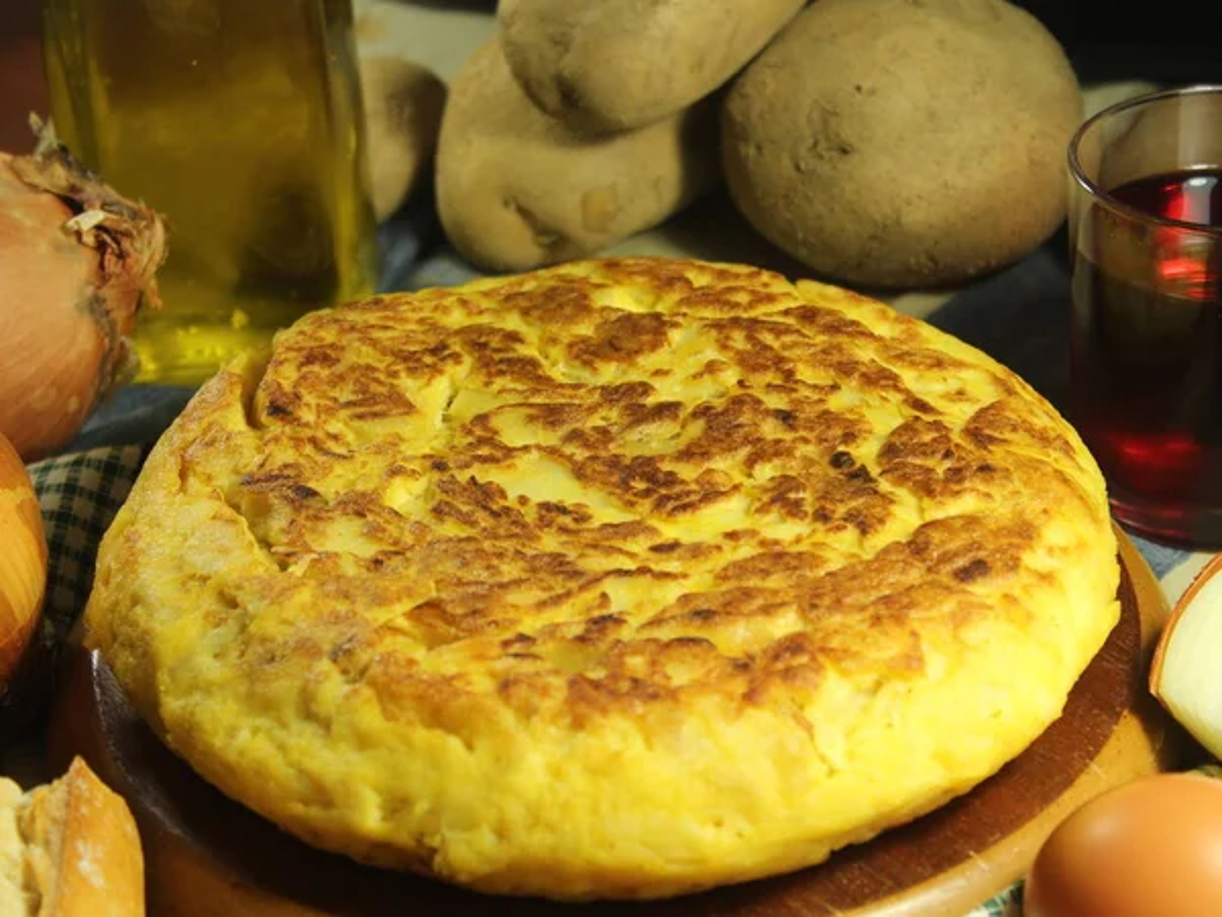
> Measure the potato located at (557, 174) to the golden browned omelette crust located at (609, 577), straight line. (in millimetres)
around 265mm
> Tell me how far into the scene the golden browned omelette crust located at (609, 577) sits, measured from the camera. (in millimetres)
around 559mm
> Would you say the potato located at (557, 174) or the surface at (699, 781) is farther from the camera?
the potato located at (557, 174)
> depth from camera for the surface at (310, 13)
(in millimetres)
around 749mm
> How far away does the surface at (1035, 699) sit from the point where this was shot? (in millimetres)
around 548mm
